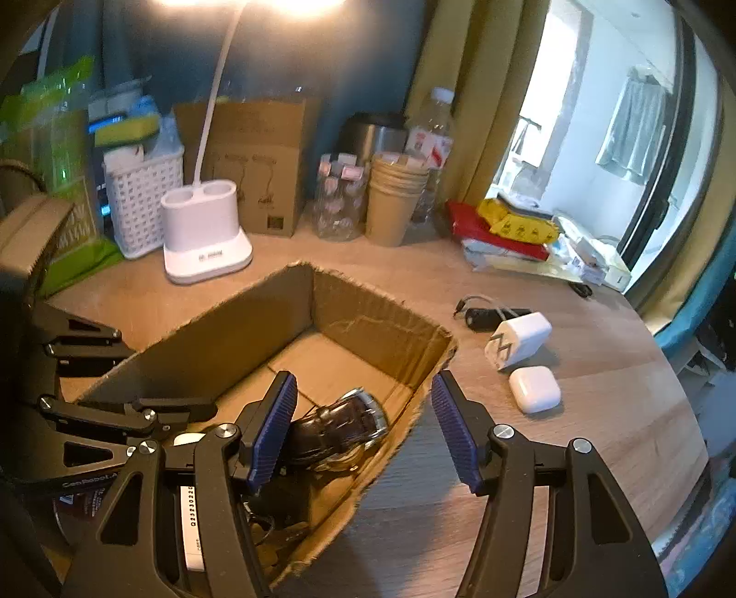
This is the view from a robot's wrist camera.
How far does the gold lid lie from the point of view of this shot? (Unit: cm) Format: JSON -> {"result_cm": null}
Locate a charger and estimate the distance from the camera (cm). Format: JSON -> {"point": [522, 338], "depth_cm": 21.7}
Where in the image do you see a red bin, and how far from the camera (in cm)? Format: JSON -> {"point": null, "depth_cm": null}
